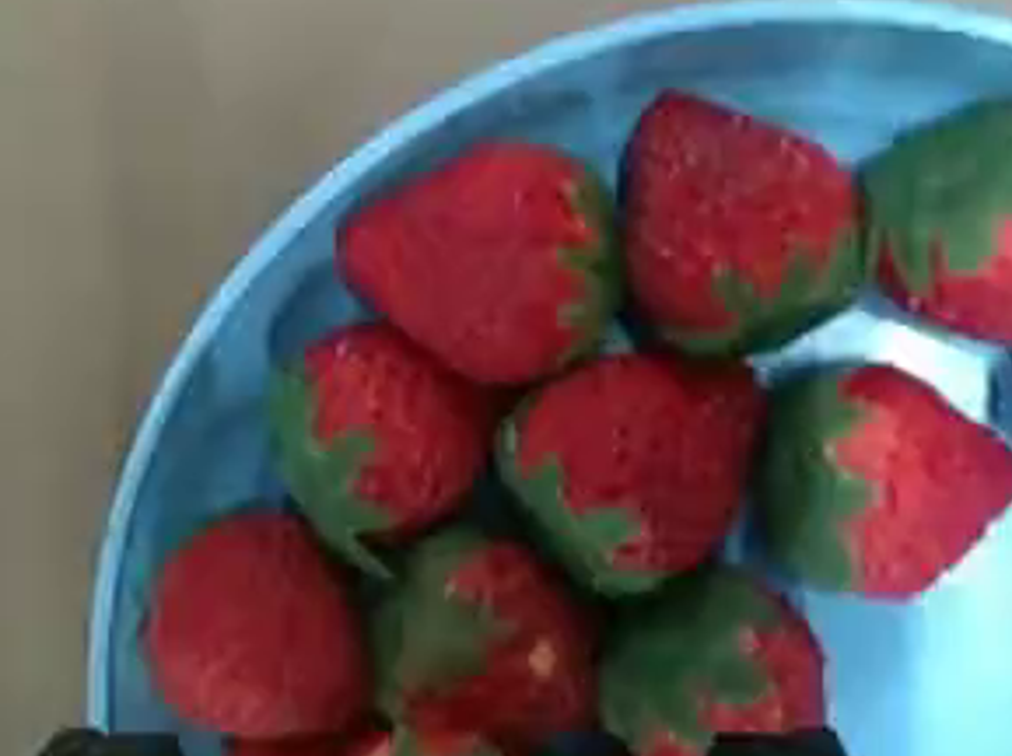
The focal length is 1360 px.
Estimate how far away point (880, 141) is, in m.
0.18
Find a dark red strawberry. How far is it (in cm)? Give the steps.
Position in the image: (992, 208)
Endpoints: (979, 107), (1008, 343)
Apparent span = sqrt((1008 - 979)^2 + (343 - 107)^2) = 238 px
Physical span: about 3.0 cm
Depth = focal length * physical span / apparent span = 1360 * 3.0 / 238 = 17.1 cm
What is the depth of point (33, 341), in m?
0.21
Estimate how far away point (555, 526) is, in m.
0.18
